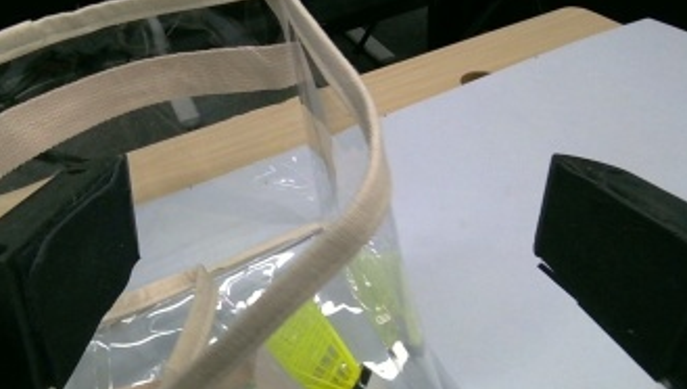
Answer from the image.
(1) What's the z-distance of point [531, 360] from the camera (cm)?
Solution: Around 29 centimeters.
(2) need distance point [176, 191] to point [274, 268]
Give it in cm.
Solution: Around 12 centimeters.
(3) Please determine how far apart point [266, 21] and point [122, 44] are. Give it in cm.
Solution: Around 7 centimeters.
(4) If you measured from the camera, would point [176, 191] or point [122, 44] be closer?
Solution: Point [122, 44].
